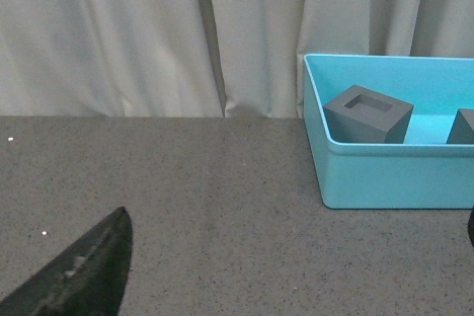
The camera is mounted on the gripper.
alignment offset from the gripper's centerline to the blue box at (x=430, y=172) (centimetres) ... right: 18.1; down: 18.3
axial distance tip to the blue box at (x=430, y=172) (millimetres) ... 288
